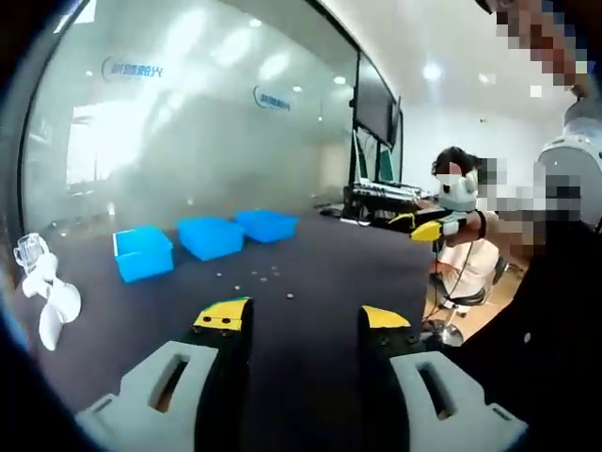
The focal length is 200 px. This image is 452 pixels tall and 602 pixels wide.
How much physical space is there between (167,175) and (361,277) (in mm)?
620

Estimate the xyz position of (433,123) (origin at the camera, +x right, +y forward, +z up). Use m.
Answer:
(2.223, 2.716, 1.660)

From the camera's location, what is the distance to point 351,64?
1.357m

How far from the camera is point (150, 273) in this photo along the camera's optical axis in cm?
26.2

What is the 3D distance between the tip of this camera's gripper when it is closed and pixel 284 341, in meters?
0.112

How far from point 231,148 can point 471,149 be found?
3.414 metres

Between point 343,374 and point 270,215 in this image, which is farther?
point 270,215

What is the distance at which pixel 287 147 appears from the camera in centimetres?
95.0

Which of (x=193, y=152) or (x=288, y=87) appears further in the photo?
(x=288, y=87)

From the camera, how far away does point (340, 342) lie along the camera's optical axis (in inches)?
7.62

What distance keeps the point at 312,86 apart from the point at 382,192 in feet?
2.516

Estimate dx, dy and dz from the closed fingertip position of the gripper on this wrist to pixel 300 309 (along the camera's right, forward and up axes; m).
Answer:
(-0.006, 0.129, -0.074)

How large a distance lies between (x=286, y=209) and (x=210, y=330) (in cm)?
97.5

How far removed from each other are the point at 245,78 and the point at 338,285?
0.821 metres

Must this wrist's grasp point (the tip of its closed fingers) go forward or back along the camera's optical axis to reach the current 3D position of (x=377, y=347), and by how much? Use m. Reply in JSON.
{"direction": "back", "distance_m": 0.059}

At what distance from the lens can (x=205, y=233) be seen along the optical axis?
1.588ft

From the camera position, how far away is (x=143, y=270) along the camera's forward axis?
0.250 metres

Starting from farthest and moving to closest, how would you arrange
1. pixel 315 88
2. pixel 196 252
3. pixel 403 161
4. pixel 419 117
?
1. pixel 403 161
2. pixel 419 117
3. pixel 315 88
4. pixel 196 252

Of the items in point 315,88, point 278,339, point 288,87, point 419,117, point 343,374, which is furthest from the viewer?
point 419,117

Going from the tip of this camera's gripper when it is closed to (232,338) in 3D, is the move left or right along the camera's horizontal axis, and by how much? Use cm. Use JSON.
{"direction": "left", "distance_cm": 2.7}

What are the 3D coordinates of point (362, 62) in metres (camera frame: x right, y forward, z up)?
(0.240, 0.644, 0.670)

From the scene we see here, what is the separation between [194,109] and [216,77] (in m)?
0.161

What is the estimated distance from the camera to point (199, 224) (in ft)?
1.568

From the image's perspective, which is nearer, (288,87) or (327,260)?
(327,260)

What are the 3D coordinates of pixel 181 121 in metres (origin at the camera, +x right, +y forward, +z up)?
(-0.411, 0.502, 0.314)

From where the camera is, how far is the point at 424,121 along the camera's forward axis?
2822 millimetres

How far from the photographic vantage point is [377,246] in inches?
20.58
